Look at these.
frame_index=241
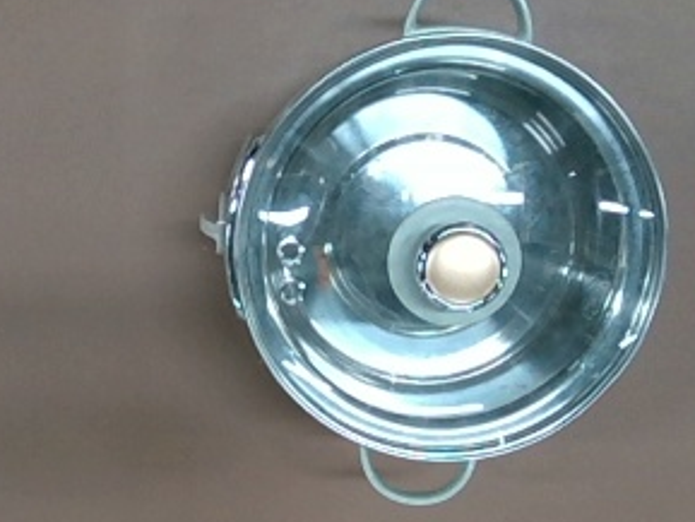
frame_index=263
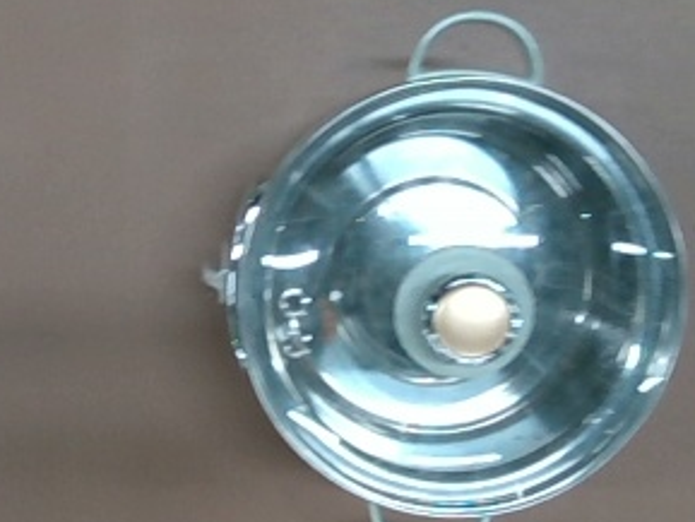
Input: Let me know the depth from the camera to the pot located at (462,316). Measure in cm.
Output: approx. 45 cm
